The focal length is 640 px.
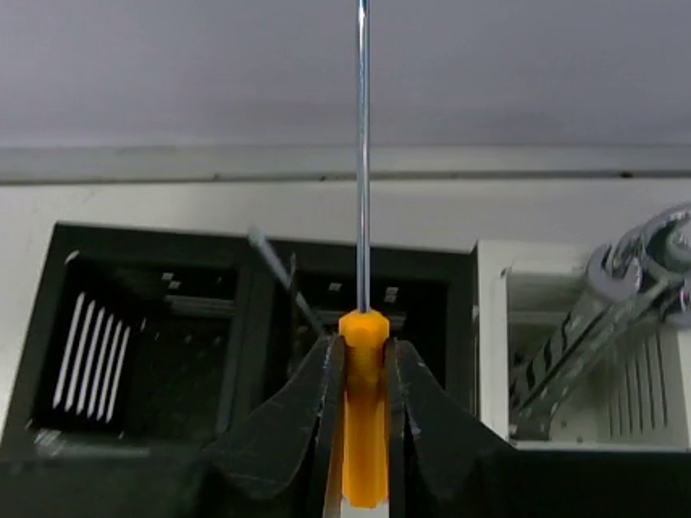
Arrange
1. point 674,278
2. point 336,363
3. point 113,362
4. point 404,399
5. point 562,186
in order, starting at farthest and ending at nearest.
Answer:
1. point 562,186
2. point 113,362
3. point 674,278
4. point 336,363
5. point 404,399

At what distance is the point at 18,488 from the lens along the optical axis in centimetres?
3.4

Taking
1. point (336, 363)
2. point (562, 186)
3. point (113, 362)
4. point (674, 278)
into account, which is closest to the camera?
point (336, 363)

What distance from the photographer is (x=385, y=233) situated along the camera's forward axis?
0.426 m

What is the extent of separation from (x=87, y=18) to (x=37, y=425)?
214mm

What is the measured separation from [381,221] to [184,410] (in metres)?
0.174

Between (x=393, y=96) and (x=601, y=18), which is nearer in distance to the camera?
(x=601, y=18)

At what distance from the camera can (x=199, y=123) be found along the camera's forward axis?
434mm

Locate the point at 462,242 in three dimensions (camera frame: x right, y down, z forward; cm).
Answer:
(7.8, -1.1, 42.3)

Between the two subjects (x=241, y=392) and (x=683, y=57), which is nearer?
(x=241, y=392)

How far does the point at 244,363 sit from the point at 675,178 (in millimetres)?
350

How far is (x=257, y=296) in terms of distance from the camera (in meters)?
0.274

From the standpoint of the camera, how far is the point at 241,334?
0.882 ft

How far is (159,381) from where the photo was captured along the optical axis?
1.202ft

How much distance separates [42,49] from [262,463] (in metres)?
0.364

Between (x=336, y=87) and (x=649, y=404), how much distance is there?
0.830ft

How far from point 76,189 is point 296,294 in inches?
9.02

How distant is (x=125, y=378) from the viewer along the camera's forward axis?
353mm

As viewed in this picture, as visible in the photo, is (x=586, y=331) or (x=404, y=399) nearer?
(x=404, y=399)

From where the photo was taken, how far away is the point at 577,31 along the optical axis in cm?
35.3

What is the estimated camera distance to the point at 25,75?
1.274ft

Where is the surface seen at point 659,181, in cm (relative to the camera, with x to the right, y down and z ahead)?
(22.1, -5.5, 44.1)

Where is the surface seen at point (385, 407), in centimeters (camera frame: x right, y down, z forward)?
(0.9, 3.2, 13.6)
